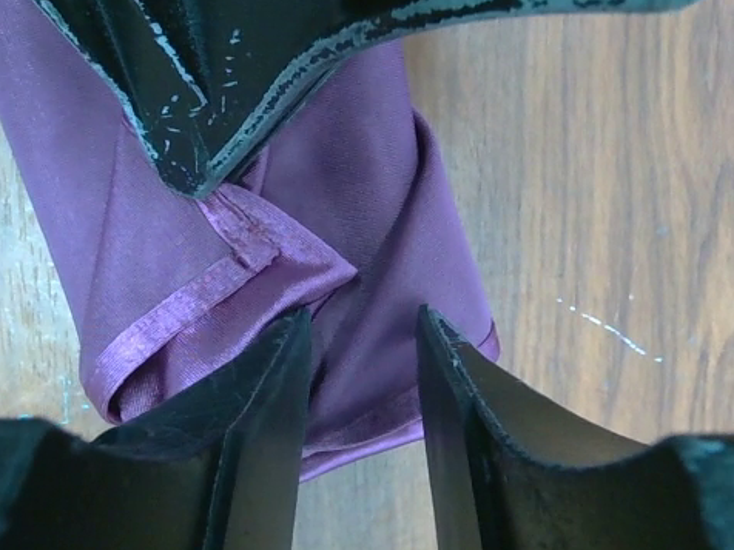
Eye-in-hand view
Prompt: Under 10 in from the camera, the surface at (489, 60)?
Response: Yes

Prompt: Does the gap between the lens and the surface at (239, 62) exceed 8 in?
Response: No

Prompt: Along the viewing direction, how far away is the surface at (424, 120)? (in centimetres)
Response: Around 15.8 cm

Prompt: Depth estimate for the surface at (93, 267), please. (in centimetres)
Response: Around 14.1 cm

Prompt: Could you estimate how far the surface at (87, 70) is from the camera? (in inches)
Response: Around 5.4 in

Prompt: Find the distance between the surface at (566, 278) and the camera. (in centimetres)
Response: Around 18.5 cm

